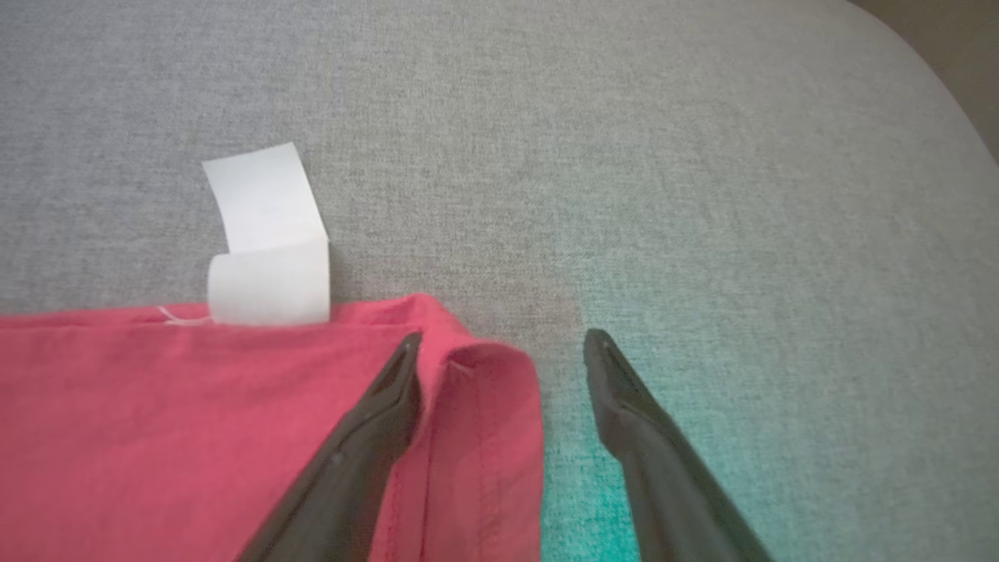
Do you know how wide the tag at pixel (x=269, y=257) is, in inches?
1 in

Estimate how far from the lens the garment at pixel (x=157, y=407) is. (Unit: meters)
0.09 m

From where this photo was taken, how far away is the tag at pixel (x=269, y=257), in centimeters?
10 cm

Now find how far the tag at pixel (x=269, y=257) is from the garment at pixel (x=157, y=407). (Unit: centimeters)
4 cm

